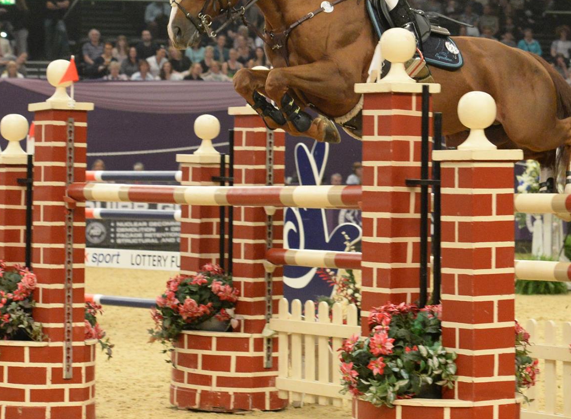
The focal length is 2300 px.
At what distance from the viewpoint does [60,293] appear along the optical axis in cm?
1111

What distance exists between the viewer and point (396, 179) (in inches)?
323

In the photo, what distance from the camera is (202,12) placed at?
34.8 ft

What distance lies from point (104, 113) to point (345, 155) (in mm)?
3387

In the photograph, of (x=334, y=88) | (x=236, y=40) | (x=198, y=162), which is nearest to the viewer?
(x=334, y=88)

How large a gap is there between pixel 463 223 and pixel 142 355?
8490 mm

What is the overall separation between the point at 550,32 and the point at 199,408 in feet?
90.1

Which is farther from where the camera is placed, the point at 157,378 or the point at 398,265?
the point at 157,378

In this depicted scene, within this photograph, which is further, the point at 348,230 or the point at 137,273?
the point at 137,273

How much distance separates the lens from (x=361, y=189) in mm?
8630

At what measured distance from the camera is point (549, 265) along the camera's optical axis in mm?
9662

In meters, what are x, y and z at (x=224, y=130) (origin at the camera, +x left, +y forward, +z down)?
(0.81, 30.41, -1.04)

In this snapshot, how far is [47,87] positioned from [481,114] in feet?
66.2

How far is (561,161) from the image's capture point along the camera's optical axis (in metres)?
11.9

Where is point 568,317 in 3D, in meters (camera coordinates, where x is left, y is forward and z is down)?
(-2.33, 18.99, 0.89)

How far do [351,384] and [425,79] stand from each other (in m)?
2.72

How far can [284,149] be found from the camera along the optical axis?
1179 cm

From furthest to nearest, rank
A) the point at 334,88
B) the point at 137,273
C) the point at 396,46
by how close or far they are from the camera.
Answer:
1. the point at 137,273
2. the point at 334,88
3. the point at 396,46

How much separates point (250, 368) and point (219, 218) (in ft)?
2.78

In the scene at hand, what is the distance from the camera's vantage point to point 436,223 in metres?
8.05

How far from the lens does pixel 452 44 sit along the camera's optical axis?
36.5 ft

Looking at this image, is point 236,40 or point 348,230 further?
point 236,40

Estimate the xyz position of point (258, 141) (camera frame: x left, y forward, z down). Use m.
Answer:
(0.14, 11.94, -0.35)
